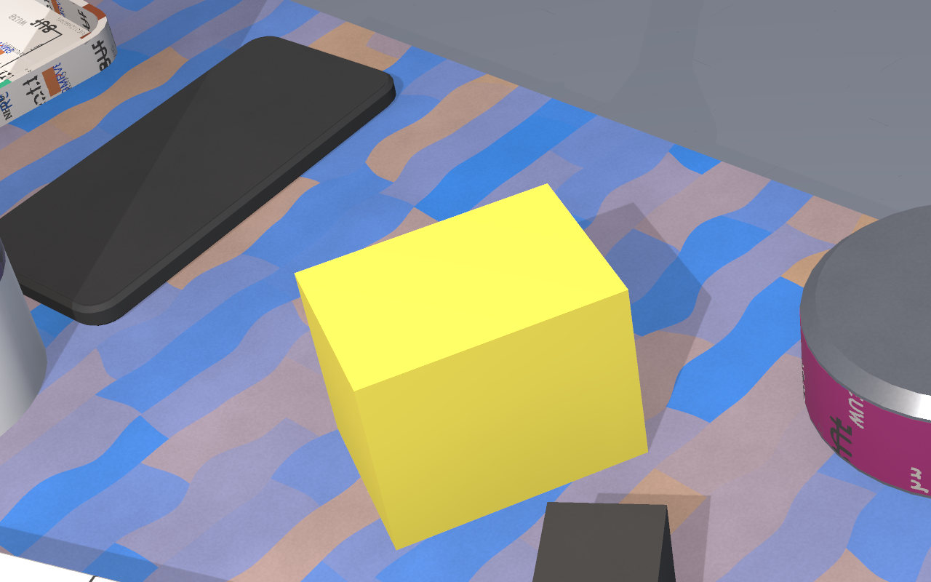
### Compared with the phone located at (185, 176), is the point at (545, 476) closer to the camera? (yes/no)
yes

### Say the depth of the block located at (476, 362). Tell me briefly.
Roughly 423 mm.

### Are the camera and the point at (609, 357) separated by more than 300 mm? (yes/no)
yes

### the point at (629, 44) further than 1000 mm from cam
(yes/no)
yes

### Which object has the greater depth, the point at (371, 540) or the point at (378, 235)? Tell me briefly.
The point at (378, 235) is farther.

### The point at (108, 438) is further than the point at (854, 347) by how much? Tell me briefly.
Roughly 70 mm farther from the camera.

